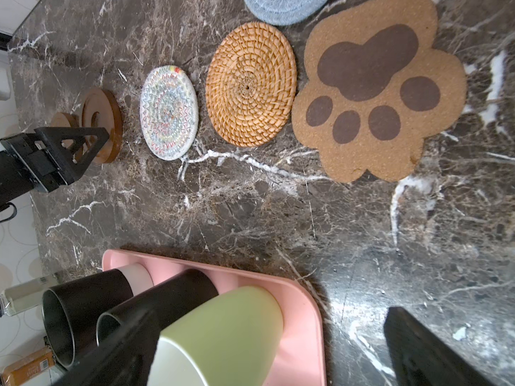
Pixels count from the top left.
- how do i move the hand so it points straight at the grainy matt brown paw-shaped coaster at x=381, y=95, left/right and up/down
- right 0.081 m, then up 0.065 m
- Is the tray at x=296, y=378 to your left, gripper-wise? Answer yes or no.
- no
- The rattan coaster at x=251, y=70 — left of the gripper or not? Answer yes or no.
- yes
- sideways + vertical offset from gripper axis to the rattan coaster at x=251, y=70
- left 0.016 m, then up 0.077 m
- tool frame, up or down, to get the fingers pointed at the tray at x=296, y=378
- down
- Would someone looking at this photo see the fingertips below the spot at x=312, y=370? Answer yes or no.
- no
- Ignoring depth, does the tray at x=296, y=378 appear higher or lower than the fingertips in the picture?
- lower
